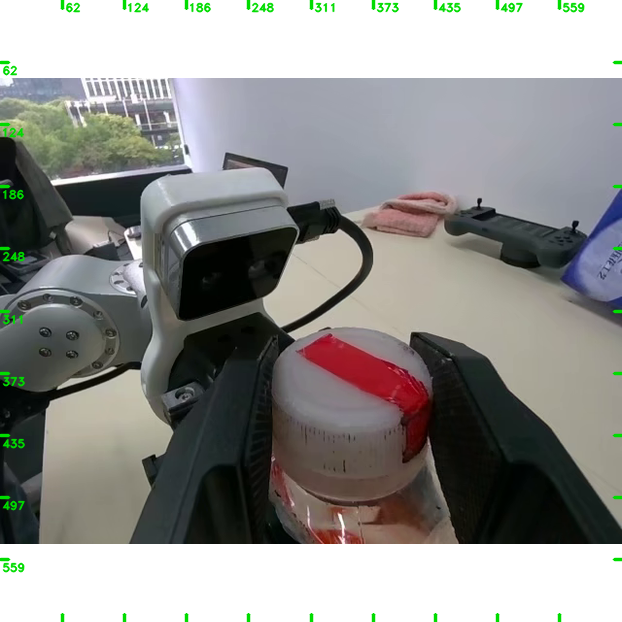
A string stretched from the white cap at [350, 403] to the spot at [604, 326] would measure 0.528 metres.
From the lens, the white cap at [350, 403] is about 0.077 metres away.
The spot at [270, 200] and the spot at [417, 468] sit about 0.090 metres from each other.
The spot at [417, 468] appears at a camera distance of 0.083 metres.
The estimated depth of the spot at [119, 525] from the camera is 0.282 metres.
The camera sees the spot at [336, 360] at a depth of 0.088 metres.
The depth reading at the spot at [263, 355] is 0.084 metres.
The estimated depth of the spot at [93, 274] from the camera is 0.205 metres.
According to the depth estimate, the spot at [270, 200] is 0.125 metres from the camera.
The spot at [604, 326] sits 0.466 metres from the camera.
